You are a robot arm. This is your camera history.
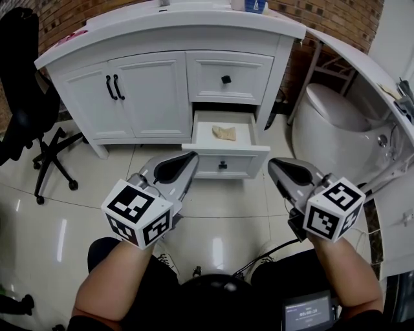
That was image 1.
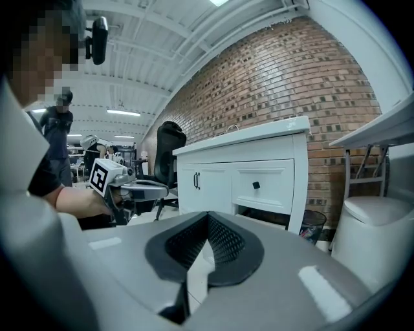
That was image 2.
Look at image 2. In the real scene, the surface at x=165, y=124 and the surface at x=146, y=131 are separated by 402.9 cm, point to point.
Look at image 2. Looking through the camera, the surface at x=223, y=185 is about 54.4 cm away.
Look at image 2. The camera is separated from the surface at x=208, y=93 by 121.2 cm.
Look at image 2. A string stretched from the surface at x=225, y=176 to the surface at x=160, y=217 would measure 106.2 cm.
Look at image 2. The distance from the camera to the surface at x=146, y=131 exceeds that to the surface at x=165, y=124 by 303.2 cm.
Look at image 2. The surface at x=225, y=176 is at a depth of 53.2 cm.
